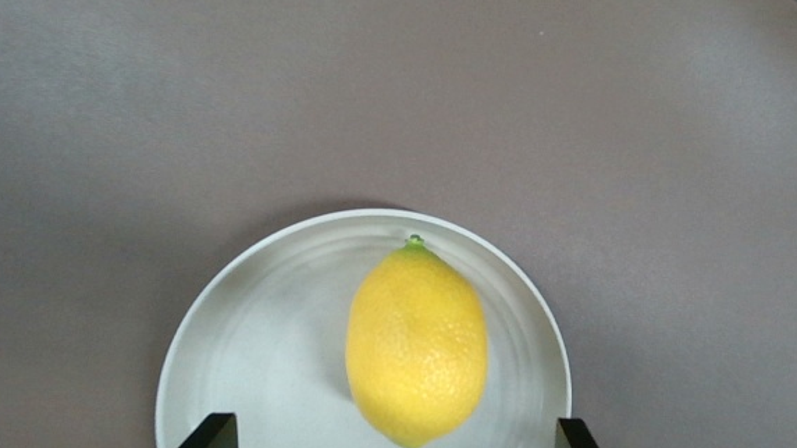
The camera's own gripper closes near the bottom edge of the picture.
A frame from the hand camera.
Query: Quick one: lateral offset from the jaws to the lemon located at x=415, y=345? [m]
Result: 0.004 right
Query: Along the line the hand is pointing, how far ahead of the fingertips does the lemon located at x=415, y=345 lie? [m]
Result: 0.054
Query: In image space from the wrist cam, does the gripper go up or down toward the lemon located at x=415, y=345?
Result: up
